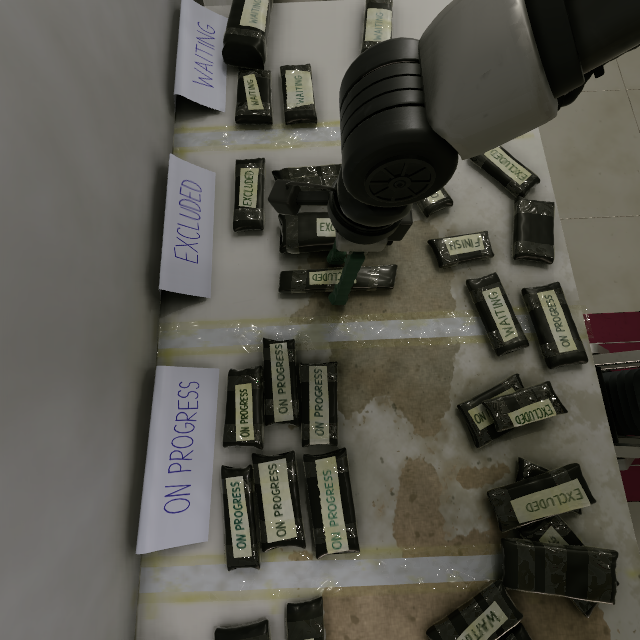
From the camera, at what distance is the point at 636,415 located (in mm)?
728

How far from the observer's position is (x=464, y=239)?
19.53 inches

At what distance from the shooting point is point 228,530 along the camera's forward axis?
1.332ft

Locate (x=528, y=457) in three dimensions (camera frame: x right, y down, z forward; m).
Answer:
(0.266, 0.176, 0.438)

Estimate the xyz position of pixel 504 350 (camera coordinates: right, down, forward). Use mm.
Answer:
(246, 41, 458)

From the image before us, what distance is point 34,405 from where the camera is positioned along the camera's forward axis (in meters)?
0.273

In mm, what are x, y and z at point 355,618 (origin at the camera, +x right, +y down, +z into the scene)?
(41, 346, 398)

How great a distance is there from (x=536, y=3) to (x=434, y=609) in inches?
21.14

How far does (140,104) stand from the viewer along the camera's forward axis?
462 mm

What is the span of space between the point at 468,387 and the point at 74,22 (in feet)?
1.962

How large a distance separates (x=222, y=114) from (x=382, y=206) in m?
0.468

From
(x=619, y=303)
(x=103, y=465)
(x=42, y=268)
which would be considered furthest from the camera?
(x=619, y=303)

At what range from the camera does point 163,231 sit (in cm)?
47.2

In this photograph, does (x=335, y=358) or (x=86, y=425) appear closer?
(x=86, y=425)

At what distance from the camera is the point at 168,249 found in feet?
1.547

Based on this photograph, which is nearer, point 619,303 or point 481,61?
point 481,61

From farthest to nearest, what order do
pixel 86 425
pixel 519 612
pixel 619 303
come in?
pixel 619 303
pixel 519 612
pixel 86 425

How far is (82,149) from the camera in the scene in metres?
0.343

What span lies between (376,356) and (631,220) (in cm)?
150.1

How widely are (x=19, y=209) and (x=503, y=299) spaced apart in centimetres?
53.2

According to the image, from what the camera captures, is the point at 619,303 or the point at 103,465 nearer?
the point at 103,465

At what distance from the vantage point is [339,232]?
1.034 feet

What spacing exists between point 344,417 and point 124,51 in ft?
1.773
